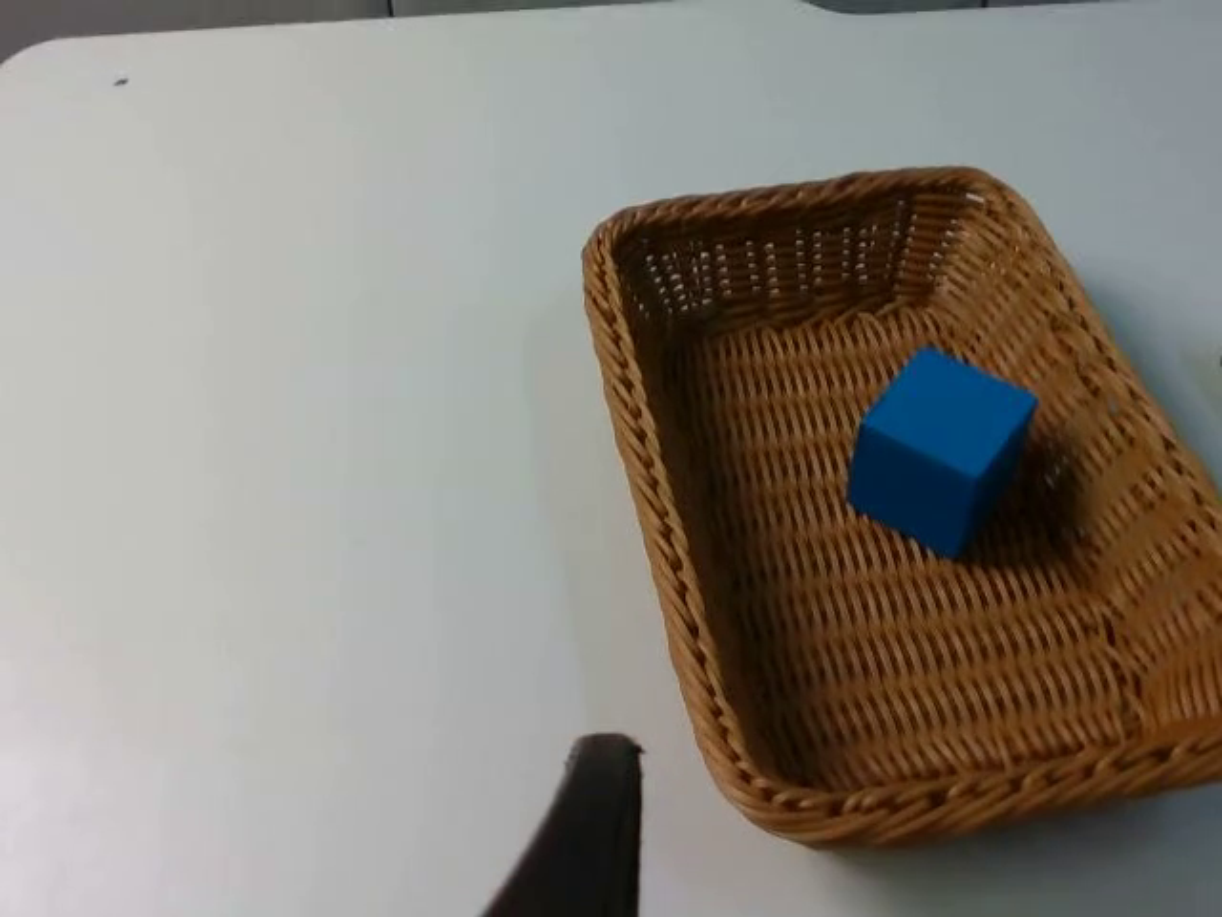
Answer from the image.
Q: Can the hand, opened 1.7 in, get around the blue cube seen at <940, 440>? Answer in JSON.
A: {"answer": false}
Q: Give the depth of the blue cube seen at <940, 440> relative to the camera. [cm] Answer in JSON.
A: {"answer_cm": 44}
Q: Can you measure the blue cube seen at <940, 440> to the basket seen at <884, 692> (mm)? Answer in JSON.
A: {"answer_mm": 96}
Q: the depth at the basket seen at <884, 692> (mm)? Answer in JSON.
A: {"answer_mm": 438}
